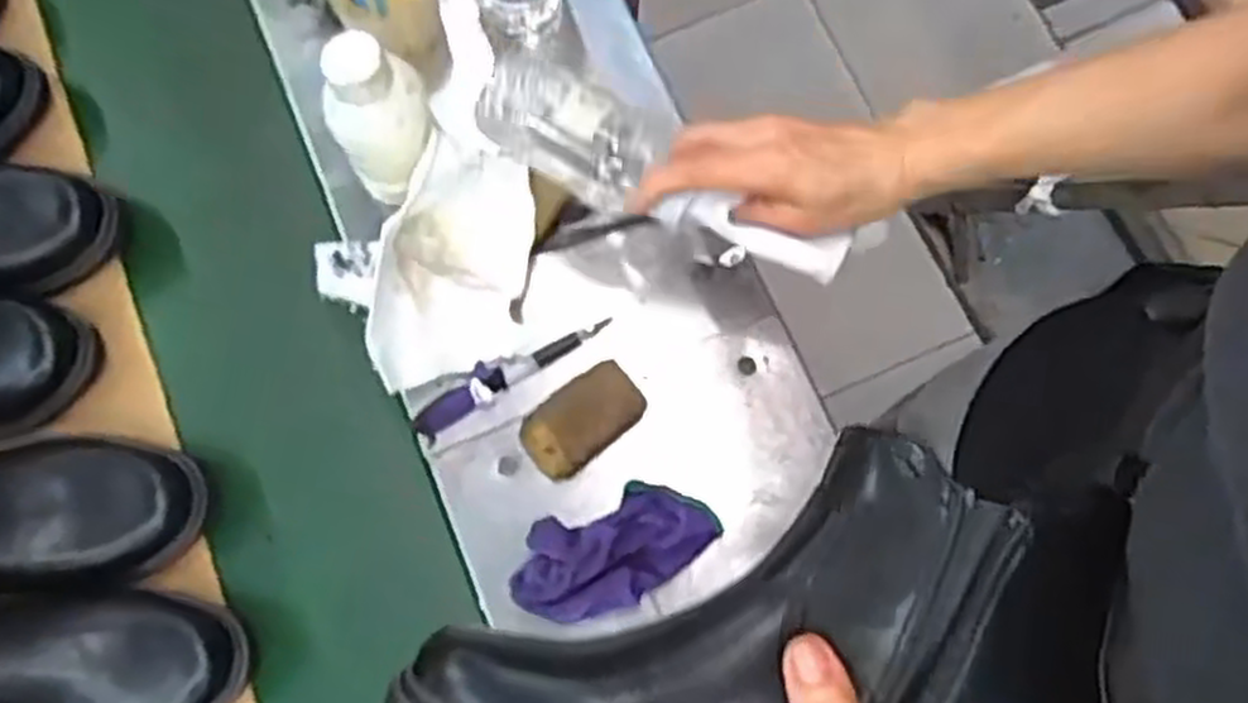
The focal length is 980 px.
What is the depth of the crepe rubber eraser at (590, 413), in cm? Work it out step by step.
Edges: (531, 460), (630, 378)
Actual size across the view ≈ 7.6 cm
Size in the image = sqrt((630 - 531)^2 + (460 - 378)^2) = 129 px
Distance from the camera = focal length * actual size / size in the image = 980 * 7.6 / 129 = 57.7 cm
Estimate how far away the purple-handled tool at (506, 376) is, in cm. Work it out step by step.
Edges: (422, 441), (605, 318)
Actual size across the view ≈ 13.3 cm
Size in the image = sqrt((605 - 422)^2 + (441 - 318)^2) = 220 px
Distance from the camera = focal length * actual size / size in the image = 980 * 13.3 / 220 = 59.2 cm
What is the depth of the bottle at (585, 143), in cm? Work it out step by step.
Edges: (487, 81), (643, 173)
Actual size across the view ≈ 10.1 cm
Size in the image = sqrt((643 - 487)^2 + (173 - 81)^2) = 181 px
Distance from the camera = focal length * actual size / size in the image = 980 * 10.1 / 181 = 54.7 cm
